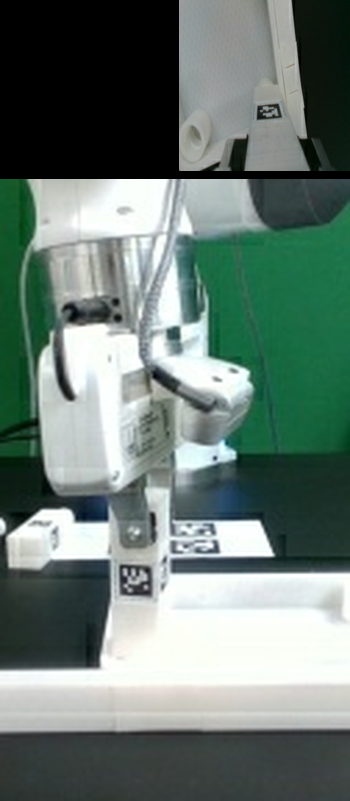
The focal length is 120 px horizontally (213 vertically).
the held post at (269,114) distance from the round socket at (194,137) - 5.6 inches
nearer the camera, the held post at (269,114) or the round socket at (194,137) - the held post
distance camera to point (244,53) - 6.8 inches
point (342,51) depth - 7.1 inches
